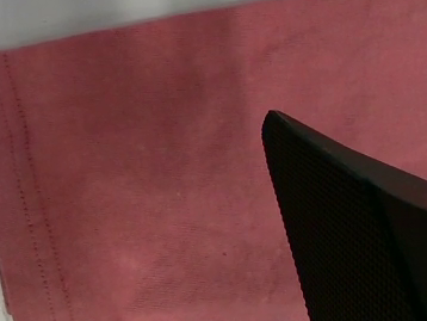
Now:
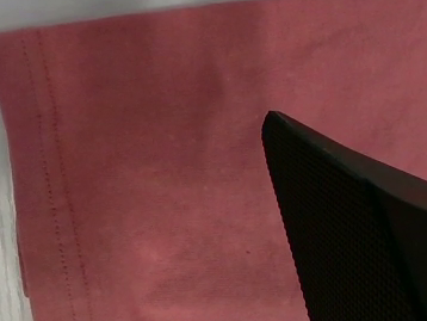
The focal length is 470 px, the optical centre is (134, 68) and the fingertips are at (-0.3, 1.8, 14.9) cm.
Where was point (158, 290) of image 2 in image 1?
[139, 298]
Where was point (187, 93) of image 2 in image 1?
[156, 103]
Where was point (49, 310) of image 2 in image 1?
out of view
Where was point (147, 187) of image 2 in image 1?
[121, 197]
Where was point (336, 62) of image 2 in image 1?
[294, 64]
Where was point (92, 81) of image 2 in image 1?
[61, 98]
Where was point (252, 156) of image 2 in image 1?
[221, 161]
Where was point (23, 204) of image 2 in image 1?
[0, 223]
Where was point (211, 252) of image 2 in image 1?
[189, 256]
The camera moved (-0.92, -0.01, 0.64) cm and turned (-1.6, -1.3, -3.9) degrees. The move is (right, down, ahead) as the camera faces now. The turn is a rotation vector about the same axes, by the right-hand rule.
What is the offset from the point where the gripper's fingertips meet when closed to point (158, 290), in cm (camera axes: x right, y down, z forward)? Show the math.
In image 1: (139, 298)
Lens distortion: small
Without the rotation = (139, 298) rotated by (1.6, 1.3, 3.9) degrees = (135, 282)
Disparity in x = 135 - 158 = -23 px
Pixels from centre = 135 - 134 = 1 px
Depth = (focal length * move right - pixels from centre * move ahead) / disparity = (470 * (-0.92) - 1 * 0.64) / (-23) = (-432.4 - 0.64) / (-23) = -433.04 / (-23) = 18.8 cm
Right of the camera = (x - centre x) * depth / focal length = (158 - 134) * 18.8 / 470 = 1.0 cm
Down from the camera = (y - centre y) * depth / focal length = (290 - 68) * 18.8 / 470 = 8.9 cm
Offset = (right, down, depth) - fingertips = (1.0, 8.9, 18.8) - (-0.3, 1.8, 14.9) = (1.3, 7.1, 3.9) cm
Between the fingers? no
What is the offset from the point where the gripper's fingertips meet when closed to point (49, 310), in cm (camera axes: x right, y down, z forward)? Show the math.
In image 1: out of view, so can't triangulate
Estimated depth: about 18.3 cm
Right of the camera = (x - centre x) * depth / focal length = (49 - 134) * 18.3 / 470 = -3.3 cm
Down from the camera = (y - centre y) * depth / focal length = (310 - 68) * 18.3 / 470 = 9.4 cm
Offset = (right, down, depth) - fingertips = (-3.3, 9.4, 18.3) - (-0.3, 1.8, 14.9) = (-3.0, 7.6, 3.4) cm
Between the fingers? no
